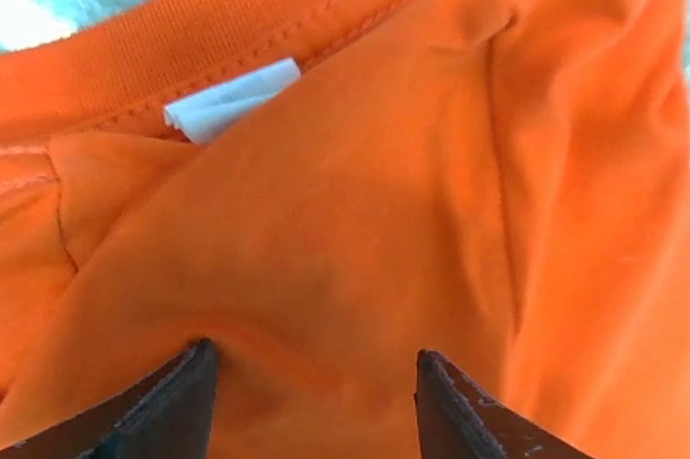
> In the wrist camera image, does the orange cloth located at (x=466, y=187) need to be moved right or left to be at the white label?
left
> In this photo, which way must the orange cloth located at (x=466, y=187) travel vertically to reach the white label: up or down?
up
